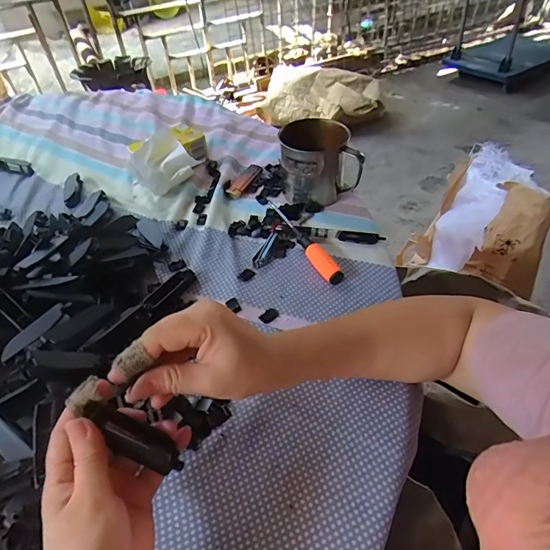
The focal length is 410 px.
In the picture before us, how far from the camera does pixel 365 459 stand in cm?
33.8

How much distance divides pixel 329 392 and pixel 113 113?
0.702m

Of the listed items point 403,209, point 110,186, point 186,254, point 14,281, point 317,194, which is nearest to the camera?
point 14,281

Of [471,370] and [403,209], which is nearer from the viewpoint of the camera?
[471,370]

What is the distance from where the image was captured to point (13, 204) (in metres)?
0.609

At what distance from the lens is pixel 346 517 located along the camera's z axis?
0.311 meters

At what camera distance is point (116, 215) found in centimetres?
58.6

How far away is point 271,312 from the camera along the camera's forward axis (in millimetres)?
441

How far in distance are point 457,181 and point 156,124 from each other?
908 mm

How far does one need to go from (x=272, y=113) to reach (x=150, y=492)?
243.6 cm

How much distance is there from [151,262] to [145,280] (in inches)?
1.14

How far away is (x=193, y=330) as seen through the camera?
0.266 meters

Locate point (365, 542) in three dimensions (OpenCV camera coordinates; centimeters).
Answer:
(6.6, 19.6, 30.0)

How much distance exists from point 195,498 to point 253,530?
51mm

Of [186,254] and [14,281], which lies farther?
[186,254]

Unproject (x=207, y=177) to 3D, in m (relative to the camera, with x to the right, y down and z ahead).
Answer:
(-0.105, -0.152, 0.637)

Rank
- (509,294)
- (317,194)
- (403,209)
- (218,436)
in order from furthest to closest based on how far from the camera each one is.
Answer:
(403,209)
(509,294)
(317,194)
(218,436)

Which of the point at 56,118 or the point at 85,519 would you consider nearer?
the point at 85,519

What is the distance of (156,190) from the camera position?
58.6 cm

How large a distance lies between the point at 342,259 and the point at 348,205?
11.3cm

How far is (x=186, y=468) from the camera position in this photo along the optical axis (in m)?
0.334

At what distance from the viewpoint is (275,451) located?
0.346 meters

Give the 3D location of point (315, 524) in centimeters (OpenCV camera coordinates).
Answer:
(3.0, 18.9, 31.0)
